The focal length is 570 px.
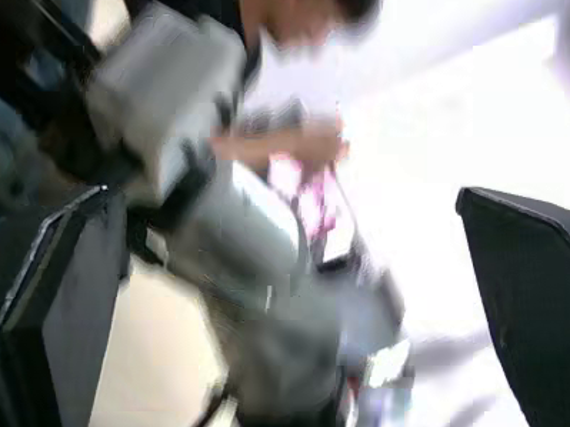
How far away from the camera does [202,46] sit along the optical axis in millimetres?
195

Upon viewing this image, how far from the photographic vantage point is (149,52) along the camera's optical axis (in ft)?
0.622

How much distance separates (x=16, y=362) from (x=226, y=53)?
15.9 cm

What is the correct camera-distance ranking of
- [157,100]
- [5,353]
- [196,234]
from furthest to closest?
[196,234], [157,100], [5,353]

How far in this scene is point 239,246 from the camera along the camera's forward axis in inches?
10.11

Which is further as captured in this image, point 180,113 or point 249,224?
point 249,224

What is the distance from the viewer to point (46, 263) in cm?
6.5

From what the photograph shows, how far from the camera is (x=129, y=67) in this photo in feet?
0.609

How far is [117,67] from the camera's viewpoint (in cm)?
18.5

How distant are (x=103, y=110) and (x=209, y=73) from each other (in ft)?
0.125

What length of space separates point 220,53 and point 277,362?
0.565 ft

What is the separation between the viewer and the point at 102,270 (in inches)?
3.17

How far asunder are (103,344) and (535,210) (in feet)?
0.216

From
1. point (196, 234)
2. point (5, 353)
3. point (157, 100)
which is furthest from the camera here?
point (196, 234)

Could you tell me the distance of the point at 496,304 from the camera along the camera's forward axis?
0.094 m

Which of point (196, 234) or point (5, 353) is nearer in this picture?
point (5, 353)

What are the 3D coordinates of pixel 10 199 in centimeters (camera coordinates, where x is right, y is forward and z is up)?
(-14.9, 29.5, 0.8)

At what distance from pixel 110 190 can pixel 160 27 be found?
0.126 m

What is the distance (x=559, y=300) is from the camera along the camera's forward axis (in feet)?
0.248

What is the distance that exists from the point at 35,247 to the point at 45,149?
17.5 centimetres

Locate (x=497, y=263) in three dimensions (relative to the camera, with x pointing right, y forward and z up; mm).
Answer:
(34, 94, -8)

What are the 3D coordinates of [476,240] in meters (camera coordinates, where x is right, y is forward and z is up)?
(0.033, 0.102, -0.005)
